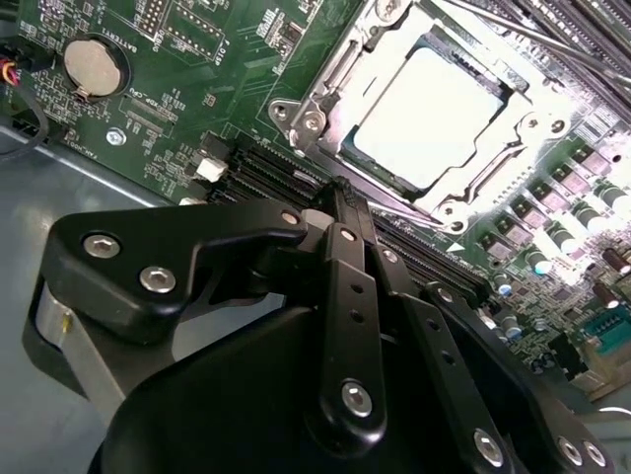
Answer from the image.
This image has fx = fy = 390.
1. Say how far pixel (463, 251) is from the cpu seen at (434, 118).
Best guess: 7.2 cm.
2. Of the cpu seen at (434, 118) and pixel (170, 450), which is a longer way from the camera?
The cpu seen at (434, 118), I'd say.
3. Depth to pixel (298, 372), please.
Its depth is about 7.4 cm.
